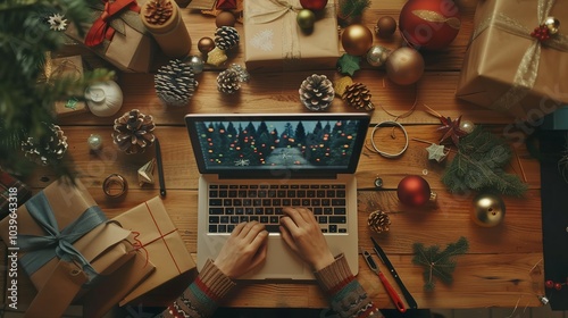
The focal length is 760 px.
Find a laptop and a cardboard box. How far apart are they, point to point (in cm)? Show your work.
Laptop: pixel (276, 181), depth ≈ 151.4 cm
Cardboard box: pixel (156, 245), depth ≈ 150.5 cm
Gap in the image plane ≈ 27.1 cm
Depth gap = 151.4 − 150.5 = 0.9 cm
Total distance = √(gap in the image plane² + depth gap²) = √(27.1² + 0.9²) = 27.1 cm
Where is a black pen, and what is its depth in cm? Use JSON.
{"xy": [394, 275], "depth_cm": 151.5}
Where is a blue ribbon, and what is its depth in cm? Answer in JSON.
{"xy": [56, 236], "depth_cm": 144.0}
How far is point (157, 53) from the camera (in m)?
1.580
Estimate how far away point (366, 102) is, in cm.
154.5
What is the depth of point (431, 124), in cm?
156.3
